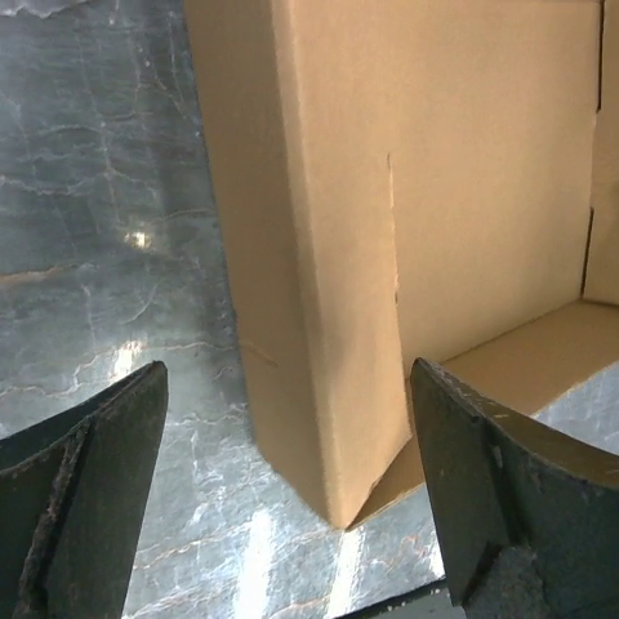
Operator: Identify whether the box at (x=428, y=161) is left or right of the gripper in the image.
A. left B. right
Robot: B.
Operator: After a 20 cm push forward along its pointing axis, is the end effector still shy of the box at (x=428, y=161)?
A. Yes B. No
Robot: B.
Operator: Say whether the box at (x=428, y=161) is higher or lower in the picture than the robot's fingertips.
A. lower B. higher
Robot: B.
